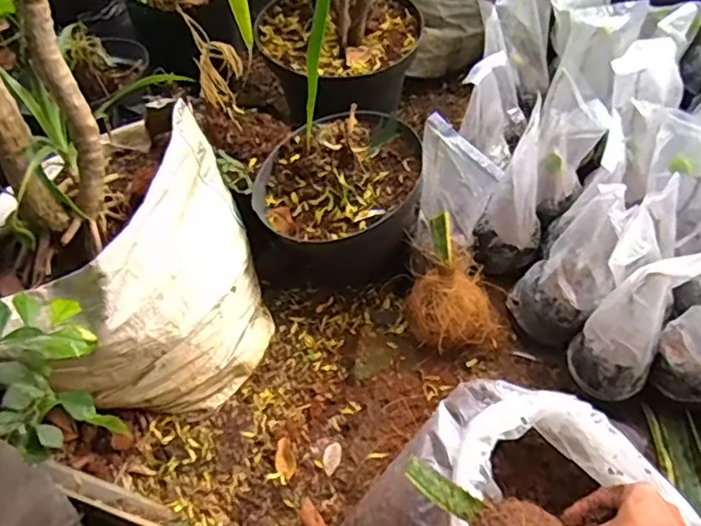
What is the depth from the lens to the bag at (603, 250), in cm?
72.0
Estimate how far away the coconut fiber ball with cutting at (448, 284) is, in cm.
76.3
